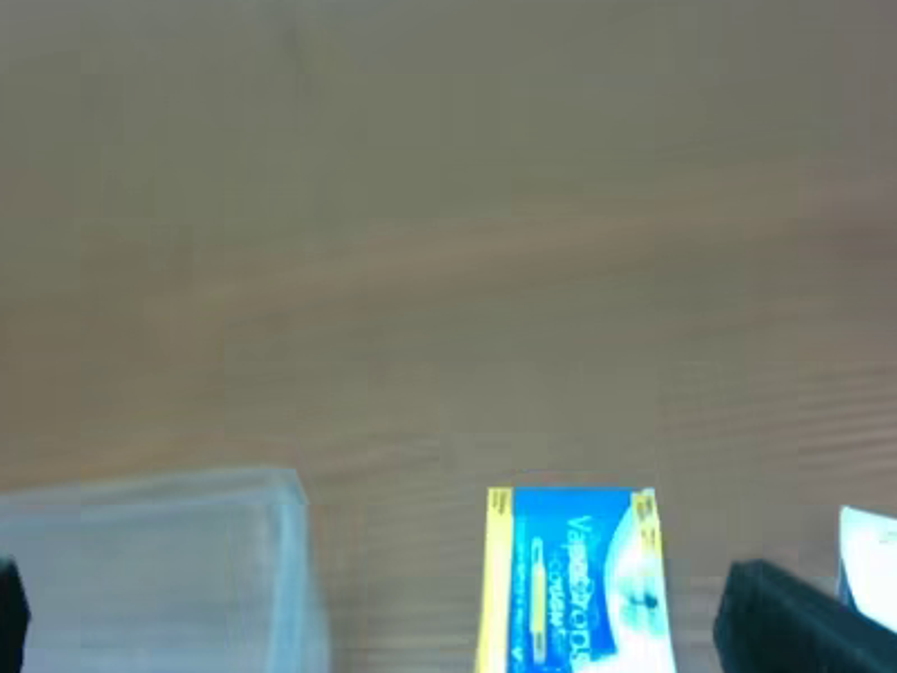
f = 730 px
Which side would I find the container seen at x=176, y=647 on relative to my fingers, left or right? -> Left, judging by the image.
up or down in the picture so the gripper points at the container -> Down, in the image.
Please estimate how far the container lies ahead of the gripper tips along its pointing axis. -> 20.3 centimeters more.
